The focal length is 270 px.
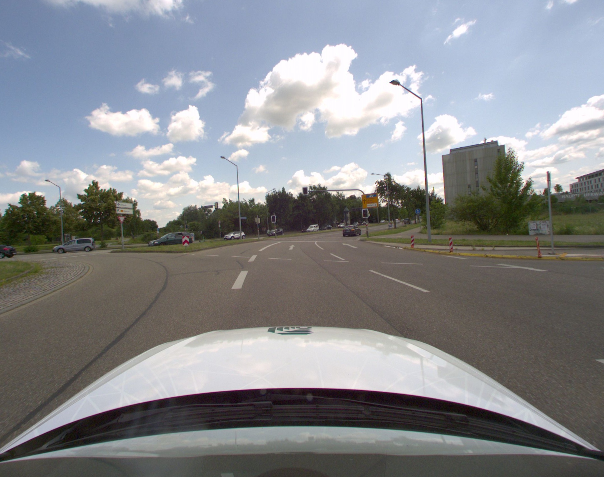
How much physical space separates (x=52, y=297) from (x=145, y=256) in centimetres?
1275

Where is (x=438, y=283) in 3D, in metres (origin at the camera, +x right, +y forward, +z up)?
(3.17, 6.59, -1.03)

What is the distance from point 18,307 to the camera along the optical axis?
558cm

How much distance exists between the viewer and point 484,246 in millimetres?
14387

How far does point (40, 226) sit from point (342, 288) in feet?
173

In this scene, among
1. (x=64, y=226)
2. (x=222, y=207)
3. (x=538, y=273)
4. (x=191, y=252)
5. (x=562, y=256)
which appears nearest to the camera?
(x=538, y=273)

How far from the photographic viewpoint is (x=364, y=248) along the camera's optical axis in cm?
1674

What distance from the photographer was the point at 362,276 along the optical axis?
7.77 m

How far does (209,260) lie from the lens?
13.3m

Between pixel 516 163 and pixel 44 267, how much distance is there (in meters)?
31.0

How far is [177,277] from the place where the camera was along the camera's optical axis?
8.83m

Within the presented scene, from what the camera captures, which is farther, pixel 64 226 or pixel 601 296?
pixel 64 226

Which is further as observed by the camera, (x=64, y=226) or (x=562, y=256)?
(x=64, y=226)

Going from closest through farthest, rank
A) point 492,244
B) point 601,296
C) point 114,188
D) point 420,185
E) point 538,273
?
1. point 601,296
2. point 538,273
3. point 492,244
4. point 114,188
5. point 420,185

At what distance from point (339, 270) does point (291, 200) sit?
55.0 metres

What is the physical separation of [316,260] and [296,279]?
4015 mm

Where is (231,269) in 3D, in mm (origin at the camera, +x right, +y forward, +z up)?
(-2682, 9993, -1141)

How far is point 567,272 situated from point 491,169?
59.3 feet

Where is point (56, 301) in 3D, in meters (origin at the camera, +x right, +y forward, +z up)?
(-5.75, 6.04, -1.46)

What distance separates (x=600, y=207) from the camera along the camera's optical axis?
68.4 m

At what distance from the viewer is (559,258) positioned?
382 inches

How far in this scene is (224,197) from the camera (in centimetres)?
5445

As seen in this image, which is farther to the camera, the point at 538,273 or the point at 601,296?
the point at 538,273
